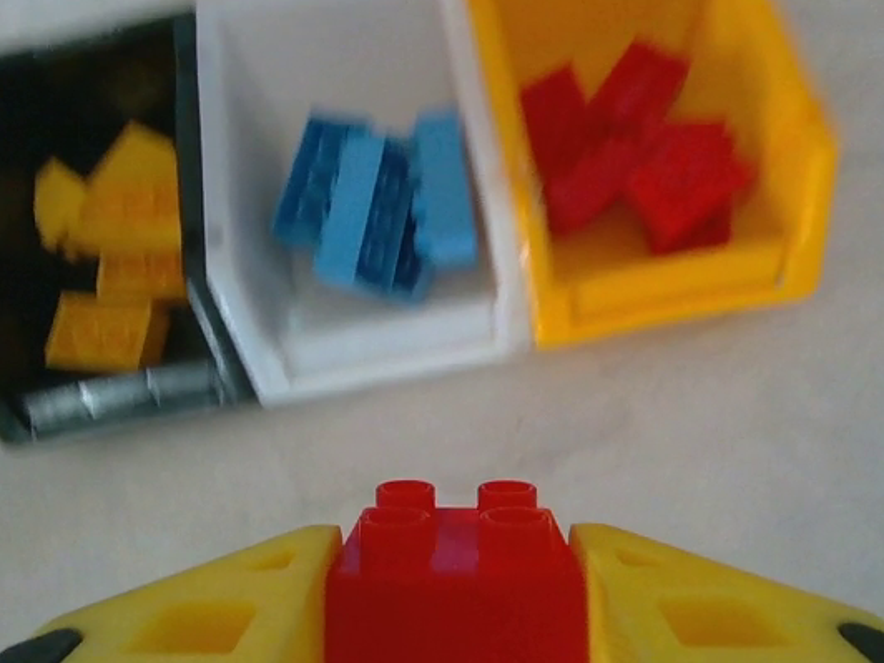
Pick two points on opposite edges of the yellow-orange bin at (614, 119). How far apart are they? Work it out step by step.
Physical size ≈ 12.1 cm
Opposite edges: (501, 143), (807, 80)
Apparent size = sqrt((807 - 501)^2 + (143 - 80)^2) = 312 px
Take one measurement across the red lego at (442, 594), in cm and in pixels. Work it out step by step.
Physical size ≈ 3.0 cm
Opposite edges: (326, 594), (584, 594)
Apparent size = 584 - 326 = 258 px
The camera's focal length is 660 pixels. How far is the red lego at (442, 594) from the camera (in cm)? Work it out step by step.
Depth = focal length * physical size / apparent size = 660 * 3.0 / 258 = 7.7 cm
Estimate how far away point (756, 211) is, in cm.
28.7
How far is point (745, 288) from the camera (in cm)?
27.1
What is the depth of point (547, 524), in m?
0.083
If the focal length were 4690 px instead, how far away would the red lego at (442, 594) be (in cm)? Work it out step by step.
Depth = focal length * physical size / apparent size = 4690 * 3.0 / 258 = 54.5 cm
